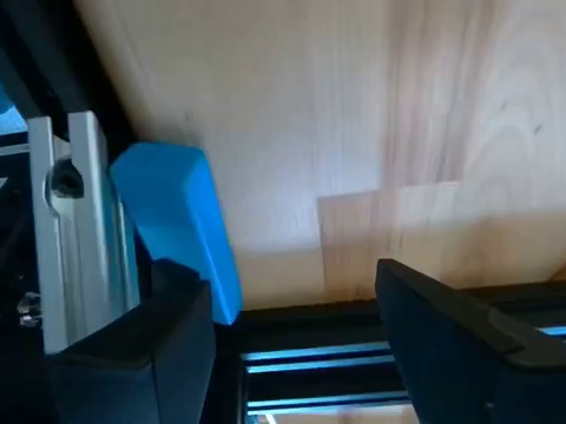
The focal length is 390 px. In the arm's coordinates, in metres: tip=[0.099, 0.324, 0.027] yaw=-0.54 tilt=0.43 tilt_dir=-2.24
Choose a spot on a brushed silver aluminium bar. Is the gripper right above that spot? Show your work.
Brushed silver aluminium bar: at (81, 224)
Where the gripper would land: (306, 202)
Offset right in the picture ≈ -0.060 m
Offset up in the picture ≈ 0.016 m (as if seen from straight overhead; perspective puts the point's pixel below the landing spot)
Picture right, in the arm's axes = (cos(yaw), sin(yaw)) = (cos(-0.54), sin(-0.54)) = (0.858, -0.514)
Picture up, in the arm's axes = (-sin(yaw), cos(yaw)) = (0.514, 0.858)
Move = offset right × picture right + offset up × picture up = -0.060 × (0.858, -0.514) + 0.016 × (0.514, 0.858) = (-0.043, 0.045) m
Target = tip + move = (0.099, 0.324) + (-0.043, 0.045) = (0.056, 0.369) m
Distance to move = √((-0.043)² + 0.045²) = 0.062 m
Lined up (within 0.02 m)? 0.062 ≥ 0.02, so no
